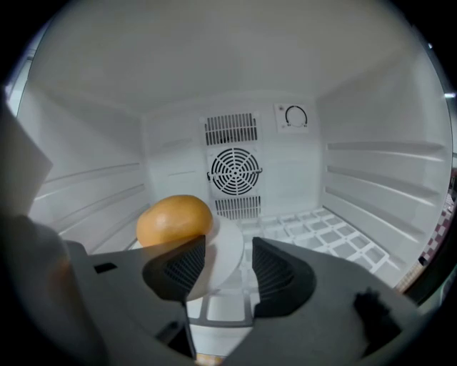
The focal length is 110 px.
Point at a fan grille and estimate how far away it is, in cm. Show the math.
Position in the image: (234, 170)
Edges: (214, 159), (255, 184)
Size in the image = √((255 - 214)² + (184 - 159)²) = 48 px
Real size ≈ 8.2 cm
Depth = focal length × real size / size in the image = 110 × 8.2 / 48 = 18.8 cm
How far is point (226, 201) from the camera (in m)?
0.196
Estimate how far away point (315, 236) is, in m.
0.116
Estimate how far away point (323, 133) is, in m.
0.150
